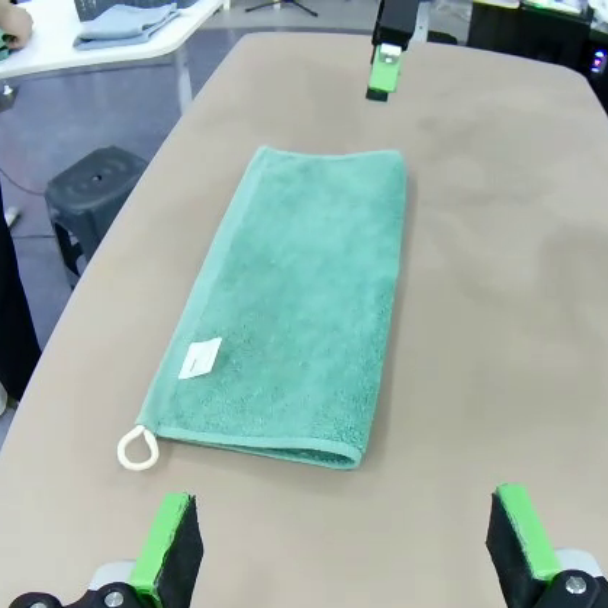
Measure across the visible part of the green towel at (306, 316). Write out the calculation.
Real size ≈ 16.8 cm
Opposite edges: (188, 298), (388, 329)
Size in the image = √((388 - 188)² + (329 - 298)²) = 202 px
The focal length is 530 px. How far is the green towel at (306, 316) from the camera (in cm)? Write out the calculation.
Distance = focal length · real size / size in the image = 530 · 16.8 / 202 = 44.1 cm
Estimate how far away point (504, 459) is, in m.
0.36
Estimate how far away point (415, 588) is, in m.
0.30
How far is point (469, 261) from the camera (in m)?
0.47
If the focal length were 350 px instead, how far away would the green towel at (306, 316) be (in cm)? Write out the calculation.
Distance = focal length · real size / size in the image = 350 · 16.8 / 202 = 29.1 cm
